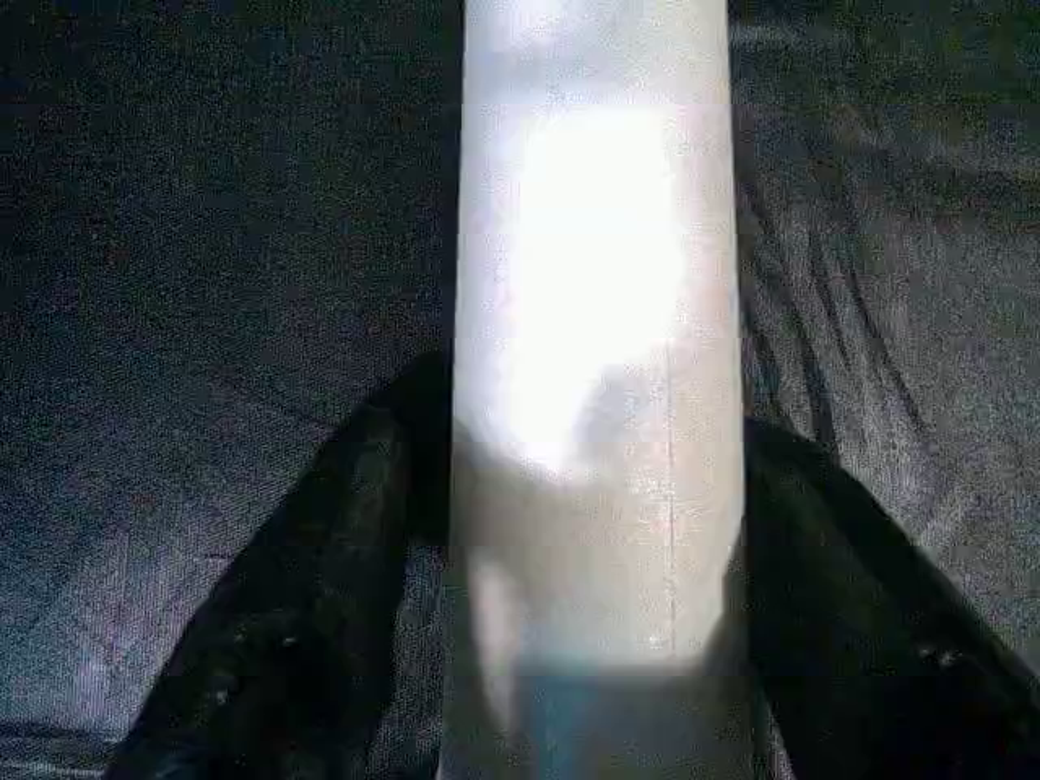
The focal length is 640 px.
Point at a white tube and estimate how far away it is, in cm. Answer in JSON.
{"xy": [597, 649], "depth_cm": 8.0}
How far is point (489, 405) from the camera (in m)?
0.09
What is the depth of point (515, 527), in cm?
8.4
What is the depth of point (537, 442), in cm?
8.5
